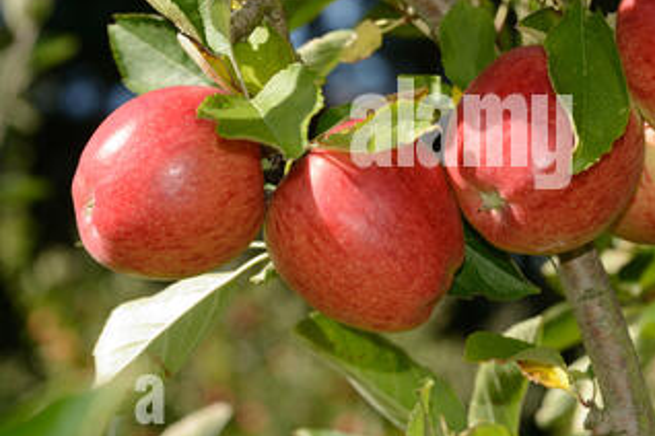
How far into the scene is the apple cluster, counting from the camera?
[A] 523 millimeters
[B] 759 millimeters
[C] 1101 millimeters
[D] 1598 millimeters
A
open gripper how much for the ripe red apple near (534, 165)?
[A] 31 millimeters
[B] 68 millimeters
B
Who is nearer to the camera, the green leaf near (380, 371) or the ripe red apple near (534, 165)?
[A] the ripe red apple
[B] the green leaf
A
